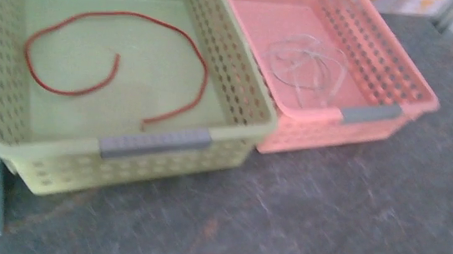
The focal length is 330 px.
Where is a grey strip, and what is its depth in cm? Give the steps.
Pixel: (189, 140)
Edge pixels: (100, 149), (211, 138)
Size in the image = sqrt((211 - 100)**2 + (149 - 138)**2) = 112 px
True size ~ 7.8 cm
Distance from the camera = focal length * true size / size in the image = 330 * 7.8 / 112 = 23.0 cm
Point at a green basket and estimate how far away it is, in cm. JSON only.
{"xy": [67, 144], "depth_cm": 21.3}
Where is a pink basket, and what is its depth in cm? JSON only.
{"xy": [313, 1], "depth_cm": 53.2}
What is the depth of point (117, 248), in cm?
27.1
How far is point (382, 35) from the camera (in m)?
0.424
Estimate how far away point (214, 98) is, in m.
0.379
